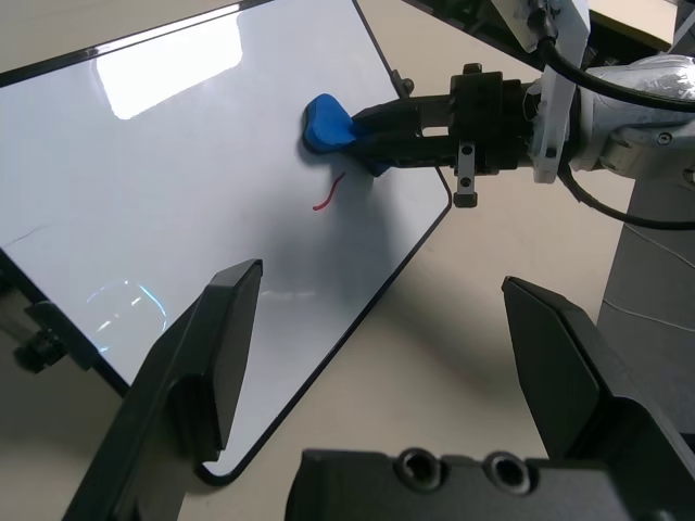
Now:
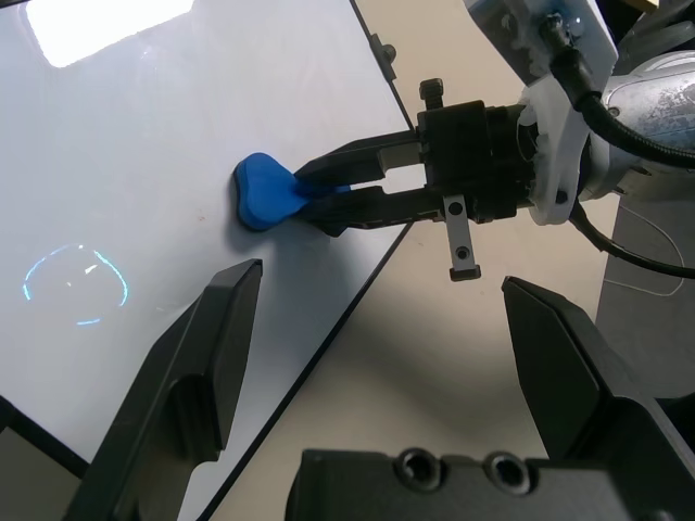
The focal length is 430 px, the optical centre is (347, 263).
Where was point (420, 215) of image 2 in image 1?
moved
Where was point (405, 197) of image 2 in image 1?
moved
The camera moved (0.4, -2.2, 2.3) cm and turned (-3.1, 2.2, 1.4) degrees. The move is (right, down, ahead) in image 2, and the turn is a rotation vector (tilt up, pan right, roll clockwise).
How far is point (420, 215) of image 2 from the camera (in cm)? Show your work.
Same point in image 1: it moved, so can't triangulate
Estimated depth ≈ 23.1 cm
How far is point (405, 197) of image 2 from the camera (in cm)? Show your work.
Same point in image 1: it moved, so can't triangulate
Estimated depth ≈ 23.1 cm
